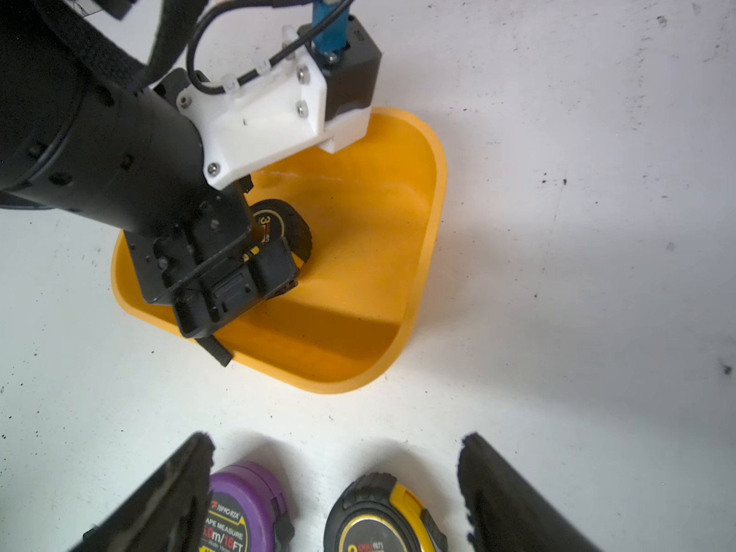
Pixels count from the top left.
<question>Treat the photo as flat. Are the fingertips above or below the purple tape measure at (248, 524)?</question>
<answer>In the photo, the fingertips are above the purple tape measure at (248, 524).</answer>
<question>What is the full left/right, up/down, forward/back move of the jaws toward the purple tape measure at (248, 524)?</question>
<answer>5.0 cm left, 12.4 cm down and 4.2 cm forward in the gripper frame.</answer>
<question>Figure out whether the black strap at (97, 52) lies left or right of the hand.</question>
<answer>Left for the black strap at (97, 52).</answer>
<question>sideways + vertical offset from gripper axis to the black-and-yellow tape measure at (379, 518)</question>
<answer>Aligning the claw with the black-and-yellow tape measure at (379, 518) in gripper coordinates takes 2.6 cm right and 9.2 cm down.</answer>
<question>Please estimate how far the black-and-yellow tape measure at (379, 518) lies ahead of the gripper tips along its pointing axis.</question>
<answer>Approx. 3.0 cm.</answer>
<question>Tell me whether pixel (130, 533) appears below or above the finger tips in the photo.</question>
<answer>In the photo, pixel (130, 533) is below the finger tips.</answer>
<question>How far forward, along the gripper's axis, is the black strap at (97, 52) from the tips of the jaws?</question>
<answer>I'd say 5.0 cm.</answer>
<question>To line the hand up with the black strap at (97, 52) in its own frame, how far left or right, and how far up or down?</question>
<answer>To line the gripper up with the black strap at (97, 52) in its own frame, it should move 7.2 cm left and 10.2 cm up.</answer>
